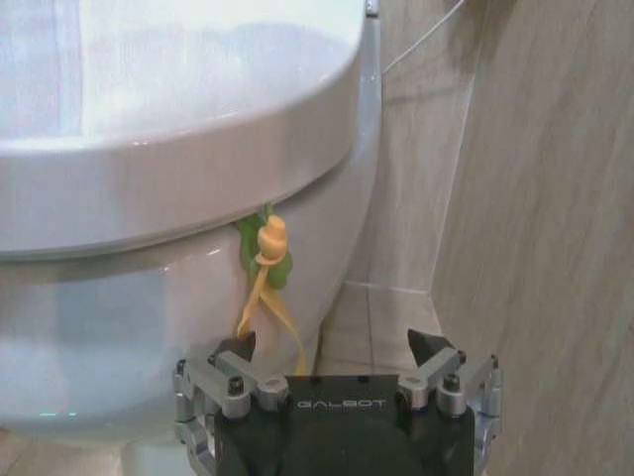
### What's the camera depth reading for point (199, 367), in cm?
14.8 centimeters

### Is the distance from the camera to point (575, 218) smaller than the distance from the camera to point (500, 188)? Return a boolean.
True

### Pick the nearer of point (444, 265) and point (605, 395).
Point (605, 395)

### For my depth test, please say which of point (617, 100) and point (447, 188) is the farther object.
Point (447, 188)

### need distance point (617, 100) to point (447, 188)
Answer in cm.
37.8 centimeters

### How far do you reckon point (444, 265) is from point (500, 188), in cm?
20.3 centimeters

